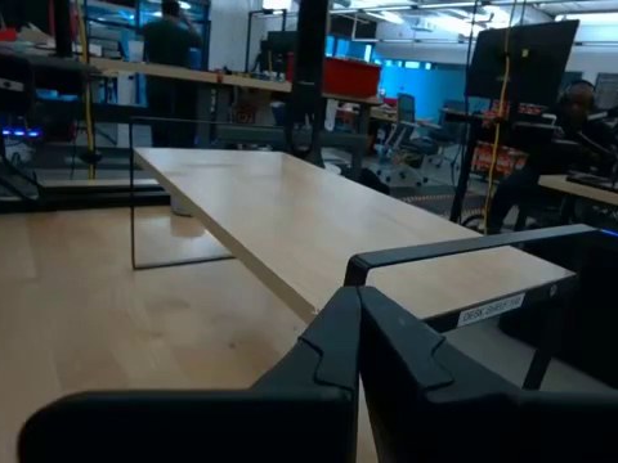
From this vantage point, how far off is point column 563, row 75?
2.30 meters

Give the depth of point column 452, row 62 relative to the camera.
4.60 meters

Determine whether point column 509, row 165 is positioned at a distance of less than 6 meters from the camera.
yes

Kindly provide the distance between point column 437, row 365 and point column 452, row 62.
5.16 meters

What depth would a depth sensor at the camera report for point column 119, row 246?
0.57 meters

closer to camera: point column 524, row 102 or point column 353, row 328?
point column 353, row 328

